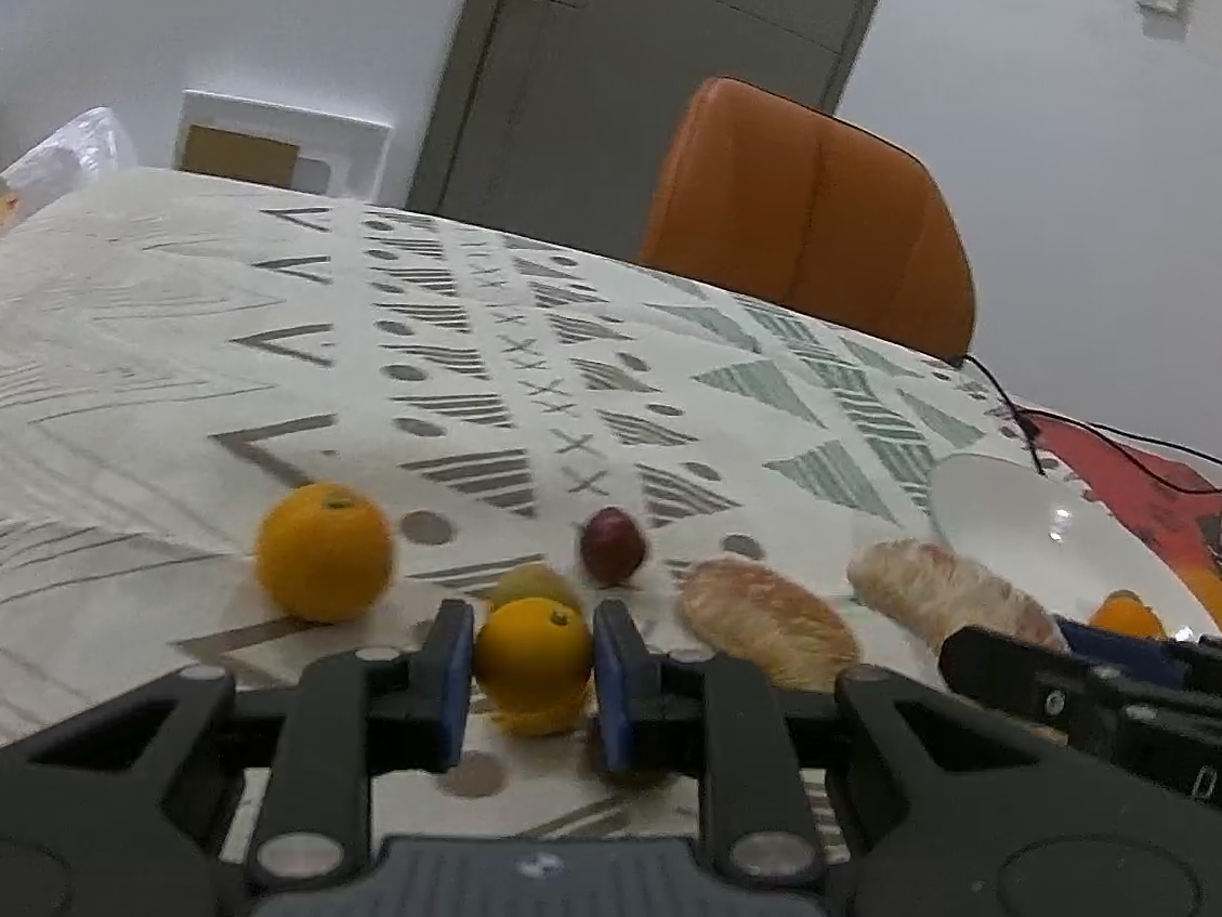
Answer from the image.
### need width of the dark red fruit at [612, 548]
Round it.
Approx. 2 cm

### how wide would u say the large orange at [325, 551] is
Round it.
Approx. 4 cm

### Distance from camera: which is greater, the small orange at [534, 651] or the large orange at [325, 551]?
The large orange

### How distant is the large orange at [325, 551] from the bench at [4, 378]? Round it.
Approx. 15 cm

